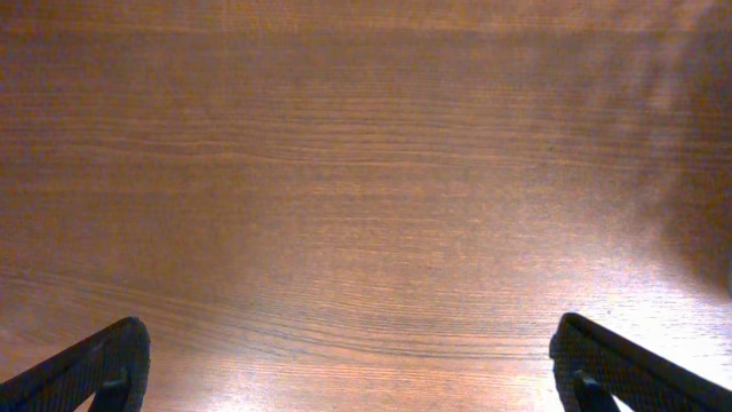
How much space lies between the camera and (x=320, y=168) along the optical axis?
0.31 m

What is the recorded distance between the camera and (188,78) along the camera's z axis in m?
0.31

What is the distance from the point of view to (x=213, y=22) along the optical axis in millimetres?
301

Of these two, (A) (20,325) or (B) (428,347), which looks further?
(A) (20,325)

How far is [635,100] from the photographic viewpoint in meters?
0.28

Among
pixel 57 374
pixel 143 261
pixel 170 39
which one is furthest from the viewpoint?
pixel 143 261

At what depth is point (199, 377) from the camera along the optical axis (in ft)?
1.10

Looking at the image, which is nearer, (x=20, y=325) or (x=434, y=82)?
(x=434, y=82)

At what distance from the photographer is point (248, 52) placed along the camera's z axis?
11.87 inches

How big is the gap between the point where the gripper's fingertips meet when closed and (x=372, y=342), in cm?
24.1

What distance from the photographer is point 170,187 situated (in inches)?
12.55

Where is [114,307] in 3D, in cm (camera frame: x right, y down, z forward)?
(-23.0, 9.1, 33.5)

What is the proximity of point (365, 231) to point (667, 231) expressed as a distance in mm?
241

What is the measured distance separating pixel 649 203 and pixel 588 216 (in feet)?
0.15

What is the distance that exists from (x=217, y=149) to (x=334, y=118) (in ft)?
0.34

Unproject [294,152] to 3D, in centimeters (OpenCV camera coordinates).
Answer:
(-6.0, -4.5, 30.8)

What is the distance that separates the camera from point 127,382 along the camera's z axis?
0.07m

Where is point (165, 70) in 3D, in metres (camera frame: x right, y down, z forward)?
(-0.169, -0.114, 0.308)

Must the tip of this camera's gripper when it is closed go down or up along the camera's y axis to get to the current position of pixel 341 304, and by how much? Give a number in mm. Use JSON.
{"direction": "down", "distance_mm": 50}

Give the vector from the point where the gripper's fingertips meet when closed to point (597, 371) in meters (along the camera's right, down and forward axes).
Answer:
(0.049, 0.001, -0.018)

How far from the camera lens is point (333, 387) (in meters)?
0.33

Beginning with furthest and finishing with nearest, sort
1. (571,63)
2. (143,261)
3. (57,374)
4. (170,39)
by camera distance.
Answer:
(143,261)
(170,39)
(571,63)
(57,374)

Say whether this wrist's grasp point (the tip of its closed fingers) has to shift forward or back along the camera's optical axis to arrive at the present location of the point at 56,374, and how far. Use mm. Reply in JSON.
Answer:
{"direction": "back", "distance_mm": 32}

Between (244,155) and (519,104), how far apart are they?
8.92 inches

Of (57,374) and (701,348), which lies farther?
(701,348)

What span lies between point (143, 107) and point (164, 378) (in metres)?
0.29

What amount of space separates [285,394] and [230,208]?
0.568 feet
